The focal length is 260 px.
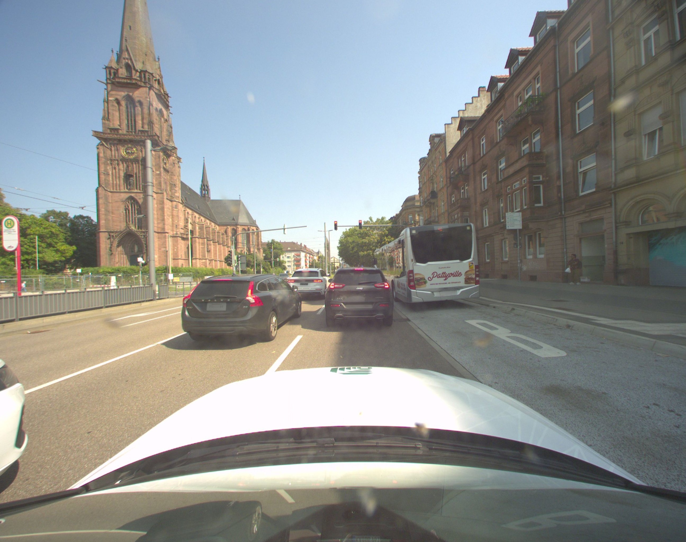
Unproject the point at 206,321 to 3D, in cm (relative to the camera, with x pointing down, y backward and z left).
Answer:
(102, -514, 283)

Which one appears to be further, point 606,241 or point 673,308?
point 606,241

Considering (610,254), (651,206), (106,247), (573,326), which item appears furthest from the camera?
(106,247)

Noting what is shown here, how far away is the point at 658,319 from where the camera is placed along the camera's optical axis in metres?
5.68

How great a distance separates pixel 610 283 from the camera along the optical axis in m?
13.3

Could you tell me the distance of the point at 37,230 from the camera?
1651 inches

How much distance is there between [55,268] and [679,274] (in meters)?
101

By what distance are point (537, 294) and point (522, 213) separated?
6.51 m

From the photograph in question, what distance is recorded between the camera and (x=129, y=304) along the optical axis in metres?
12.5

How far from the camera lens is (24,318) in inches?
336

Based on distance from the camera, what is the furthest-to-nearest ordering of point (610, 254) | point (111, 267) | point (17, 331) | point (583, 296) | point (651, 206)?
point (111, 267) → point (610, 254) → point (651, 206) → point (583, 296) → point (17, 331)

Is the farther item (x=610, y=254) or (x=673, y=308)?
(x=610, y=254)

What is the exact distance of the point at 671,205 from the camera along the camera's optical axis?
35.1ft

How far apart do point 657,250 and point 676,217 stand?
196 centimetres

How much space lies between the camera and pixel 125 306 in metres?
12.2

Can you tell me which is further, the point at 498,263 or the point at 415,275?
the point at 498,263

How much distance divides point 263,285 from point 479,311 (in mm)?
6627

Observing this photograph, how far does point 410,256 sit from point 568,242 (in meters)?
13.4

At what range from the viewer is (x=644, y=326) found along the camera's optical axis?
490 centimetres

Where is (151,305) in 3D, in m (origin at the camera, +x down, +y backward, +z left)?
(1.85, -13.43, 10.28)

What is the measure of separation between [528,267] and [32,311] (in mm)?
26508

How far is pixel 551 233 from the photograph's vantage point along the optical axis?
16.8 metres

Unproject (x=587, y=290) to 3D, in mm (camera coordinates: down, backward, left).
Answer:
(947, -11620, -10854)
